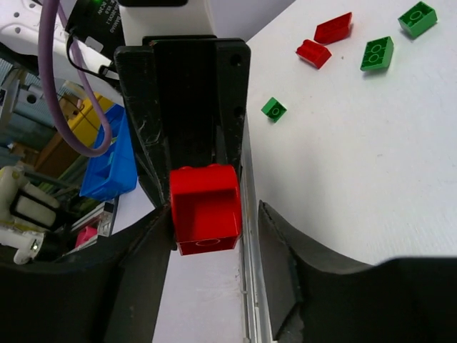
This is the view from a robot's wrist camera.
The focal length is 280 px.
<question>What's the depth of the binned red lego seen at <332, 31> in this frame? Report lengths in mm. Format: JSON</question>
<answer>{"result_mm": 476}</answer>
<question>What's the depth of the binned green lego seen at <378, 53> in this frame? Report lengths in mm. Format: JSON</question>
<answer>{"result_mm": 396}</answer>
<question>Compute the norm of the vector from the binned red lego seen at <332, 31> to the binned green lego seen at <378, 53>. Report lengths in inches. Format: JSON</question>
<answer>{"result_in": 4}</answer>
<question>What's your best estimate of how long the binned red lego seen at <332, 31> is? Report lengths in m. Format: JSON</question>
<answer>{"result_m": 0.06}</answer>
